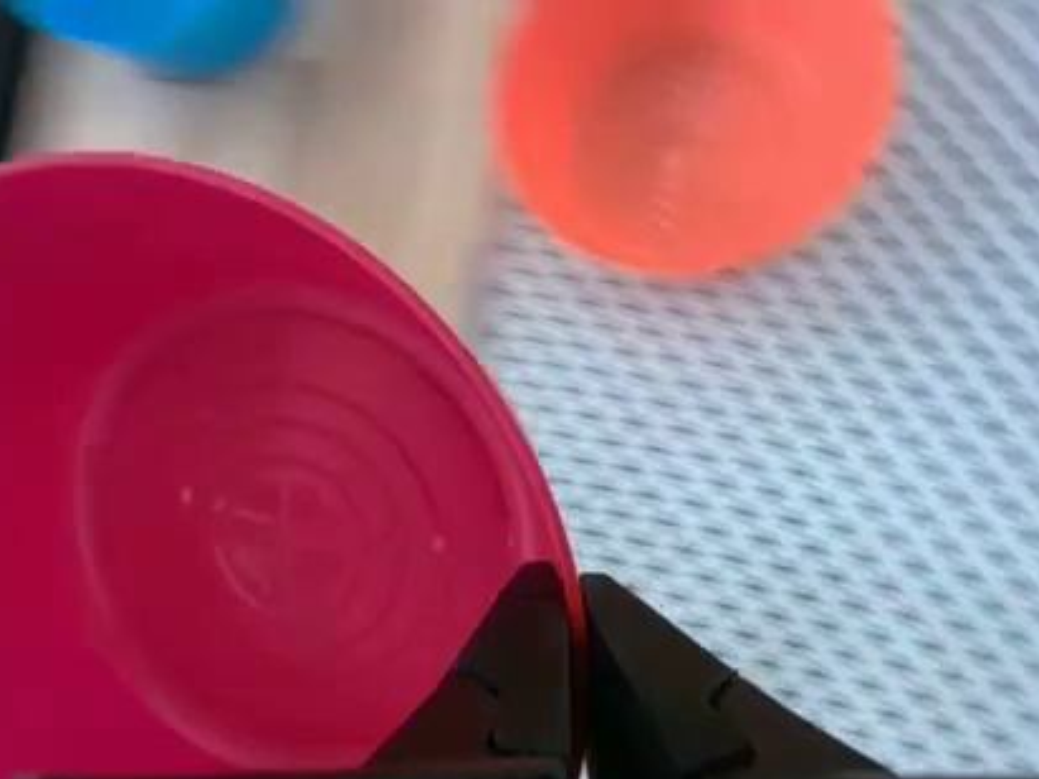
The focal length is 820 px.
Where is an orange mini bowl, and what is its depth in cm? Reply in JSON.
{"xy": [696, 110], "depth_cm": 28.0}
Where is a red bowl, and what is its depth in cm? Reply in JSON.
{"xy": [157, 507], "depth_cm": 14.8}
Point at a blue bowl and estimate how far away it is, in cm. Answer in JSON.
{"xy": [190, 39], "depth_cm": 30.2}
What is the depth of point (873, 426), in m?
0.267
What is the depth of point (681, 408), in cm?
28.1
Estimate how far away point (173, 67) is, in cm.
32.2
